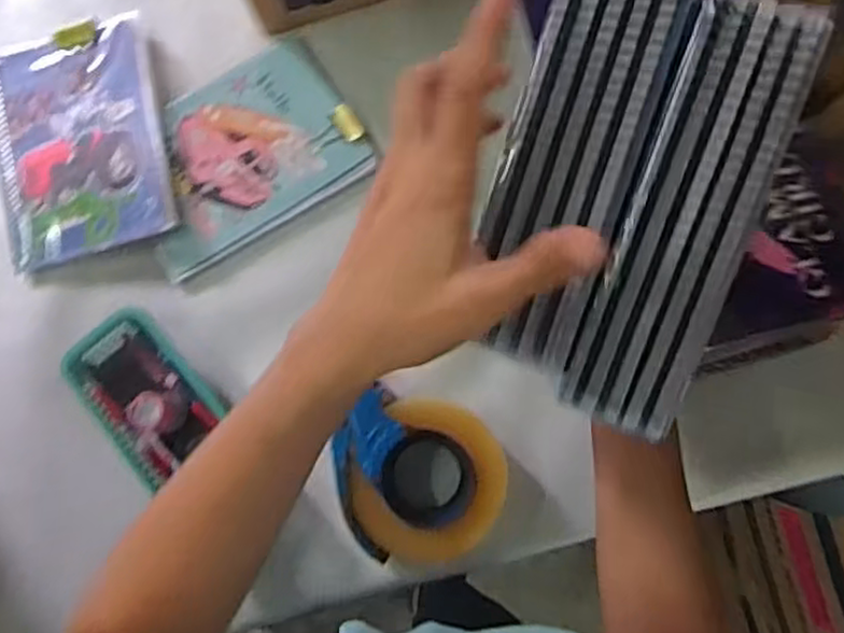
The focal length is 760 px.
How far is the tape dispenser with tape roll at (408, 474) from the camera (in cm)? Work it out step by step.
Endpoints: (382, 386), (382, 563)
Real size ≈ 14.8 cm
Size in pixels = 563 - 386 = 177 px
Depth = focal length * real size / size in pixels = 760 * 14.8 / 177 = 63.5 cm
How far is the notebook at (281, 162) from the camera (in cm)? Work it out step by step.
Endpoints: (156, 254), (366, 132)
Real size ≈ 22.2 cm
Size in pixels = sqrt((366 - 156)^2 + (254 - 132)^2) = 243 px
Depth = focal length * real size / size in pixels = 760 * 22.2 / 243 = 69.4 cm
